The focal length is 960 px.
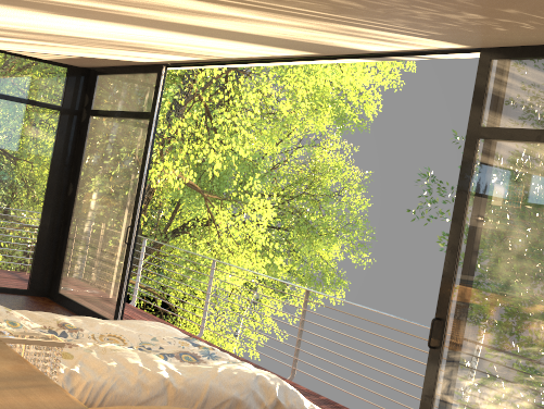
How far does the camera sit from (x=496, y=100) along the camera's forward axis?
5096mm

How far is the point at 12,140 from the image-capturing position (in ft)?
32.4

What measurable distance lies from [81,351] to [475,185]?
2.22 metres

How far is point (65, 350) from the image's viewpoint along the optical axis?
4427 mm

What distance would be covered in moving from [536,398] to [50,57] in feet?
17.5

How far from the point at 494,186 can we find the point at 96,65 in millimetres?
5665

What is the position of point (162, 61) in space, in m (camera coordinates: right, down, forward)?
(-0.95, -1.23, 8.21)

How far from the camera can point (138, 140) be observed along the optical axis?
8.86 meters

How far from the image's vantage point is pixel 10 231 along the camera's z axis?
997 centimetres

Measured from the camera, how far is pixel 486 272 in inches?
196

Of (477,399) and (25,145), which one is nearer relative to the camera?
(477,399)

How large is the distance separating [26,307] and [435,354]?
530 cm

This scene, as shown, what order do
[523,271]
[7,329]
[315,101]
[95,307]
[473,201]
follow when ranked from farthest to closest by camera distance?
[315,101] → [95,307] → [473,201] → [523,271] → [7,329]

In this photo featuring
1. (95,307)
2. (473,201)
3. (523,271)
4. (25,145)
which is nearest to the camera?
(523,271)

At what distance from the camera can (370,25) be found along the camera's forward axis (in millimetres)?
4225

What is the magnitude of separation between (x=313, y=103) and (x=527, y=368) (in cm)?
1404

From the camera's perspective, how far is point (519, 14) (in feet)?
11.7

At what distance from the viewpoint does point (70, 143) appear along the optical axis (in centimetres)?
1021

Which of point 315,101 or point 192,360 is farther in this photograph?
point 315,101

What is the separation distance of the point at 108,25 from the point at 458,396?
261cm

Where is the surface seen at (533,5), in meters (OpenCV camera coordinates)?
(0.90, -0.68, 3.29)

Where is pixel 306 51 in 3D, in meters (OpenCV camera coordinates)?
(0.22, -0.98, 6.15)

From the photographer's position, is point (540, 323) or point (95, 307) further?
point (95, 307)
